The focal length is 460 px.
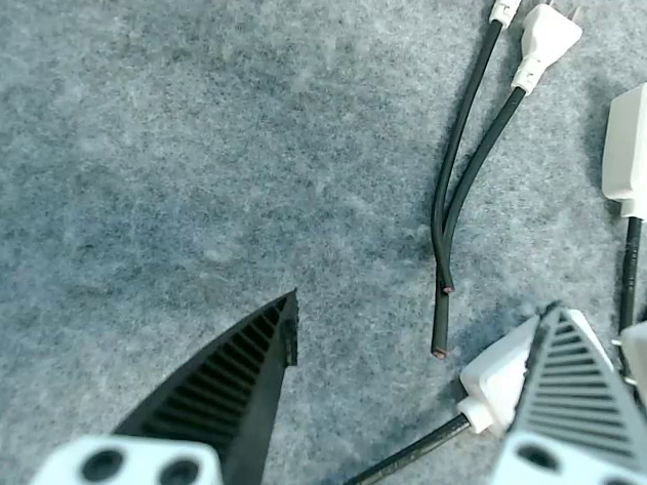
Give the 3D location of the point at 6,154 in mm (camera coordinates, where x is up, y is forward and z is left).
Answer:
(47, 251, 171)

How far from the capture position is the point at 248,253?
243mm

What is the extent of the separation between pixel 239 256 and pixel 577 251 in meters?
0.19

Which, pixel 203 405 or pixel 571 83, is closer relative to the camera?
pixel 203 405

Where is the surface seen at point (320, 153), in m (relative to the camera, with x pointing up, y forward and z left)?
(0.049, 0.253, 0.002)

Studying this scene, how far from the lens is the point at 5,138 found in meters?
0.25

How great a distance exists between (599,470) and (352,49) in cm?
23.9

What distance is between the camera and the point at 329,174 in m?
0.25

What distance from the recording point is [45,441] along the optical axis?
22.1cm

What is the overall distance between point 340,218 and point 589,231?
144 millimetres

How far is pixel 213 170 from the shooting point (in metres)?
0.24

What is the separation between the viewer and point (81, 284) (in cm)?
23.5

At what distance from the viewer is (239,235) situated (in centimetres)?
24.3

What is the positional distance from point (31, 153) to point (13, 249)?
52mm

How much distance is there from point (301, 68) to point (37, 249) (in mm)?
172

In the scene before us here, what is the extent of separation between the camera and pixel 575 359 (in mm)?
97

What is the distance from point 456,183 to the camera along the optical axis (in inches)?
10.36

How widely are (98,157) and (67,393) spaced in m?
0.12

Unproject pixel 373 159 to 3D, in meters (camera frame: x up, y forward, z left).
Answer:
(0.046, 0.255, -0.028)

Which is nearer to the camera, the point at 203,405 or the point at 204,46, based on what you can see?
the point at 203,405
